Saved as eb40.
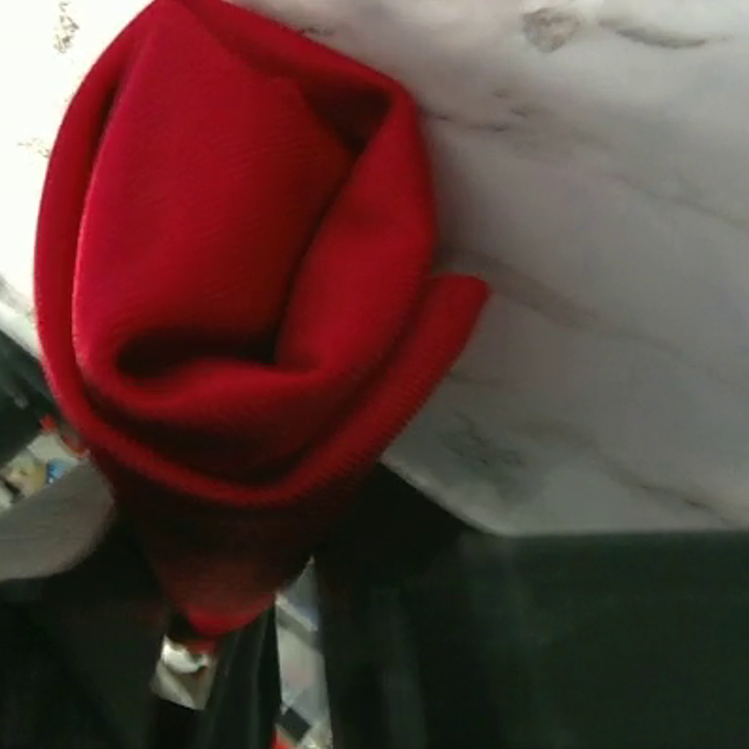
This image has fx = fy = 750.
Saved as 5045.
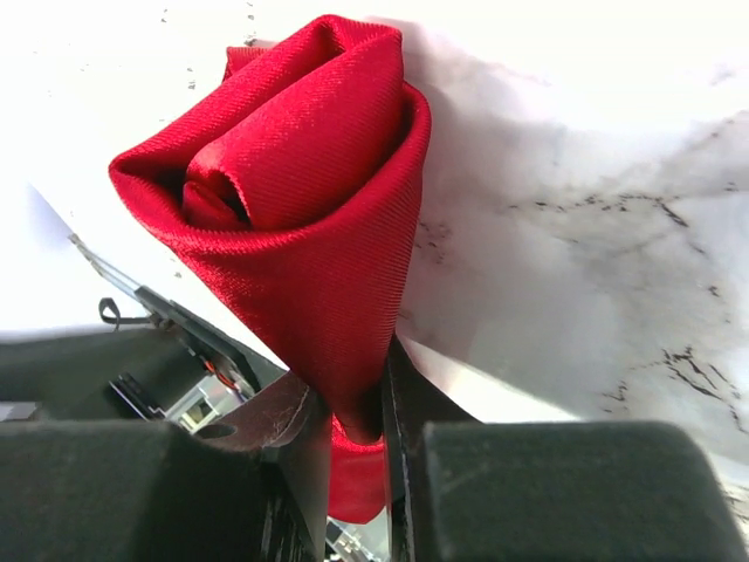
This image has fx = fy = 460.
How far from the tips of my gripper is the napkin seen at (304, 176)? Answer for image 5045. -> Approximately 3.6 in.
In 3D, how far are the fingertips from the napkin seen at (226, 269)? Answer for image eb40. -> Approximately 3.0 in.
